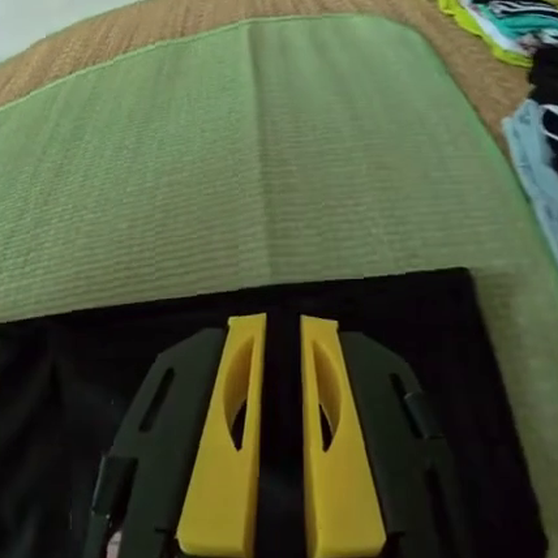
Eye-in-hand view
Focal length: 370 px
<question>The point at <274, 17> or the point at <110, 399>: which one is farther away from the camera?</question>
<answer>Farther: the point at <274, 17></answer>
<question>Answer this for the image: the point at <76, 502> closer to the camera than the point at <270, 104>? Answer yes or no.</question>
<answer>yes</answer>
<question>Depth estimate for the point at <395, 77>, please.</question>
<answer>I'd say 34.7 cm.</answer>
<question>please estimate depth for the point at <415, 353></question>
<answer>Roughly 19.3 cm from the viewpoint.</answer>
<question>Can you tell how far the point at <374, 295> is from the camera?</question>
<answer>Roughly 21.5 cm.</answer>
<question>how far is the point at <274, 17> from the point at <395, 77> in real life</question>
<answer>approx 22.6 cm</answer>
